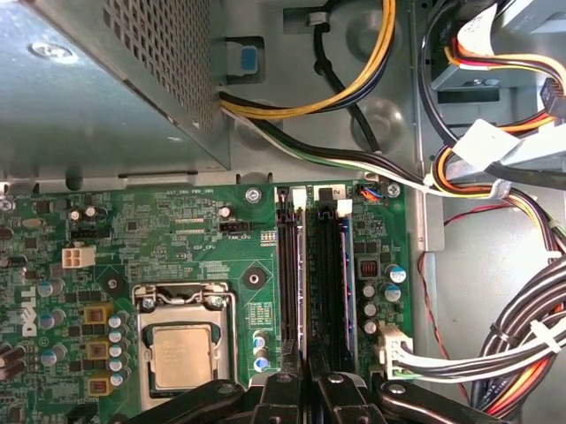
Does the gap between the lens and the surface at (345, 275) exceed 9 cm? Answer in JSON.
Answer:
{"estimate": true}
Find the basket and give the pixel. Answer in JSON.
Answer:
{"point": null}
Locate the processor and estimate the distance from the camera (cm). Answer in JSON.
Answer:
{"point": [181, 356], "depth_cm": 18}
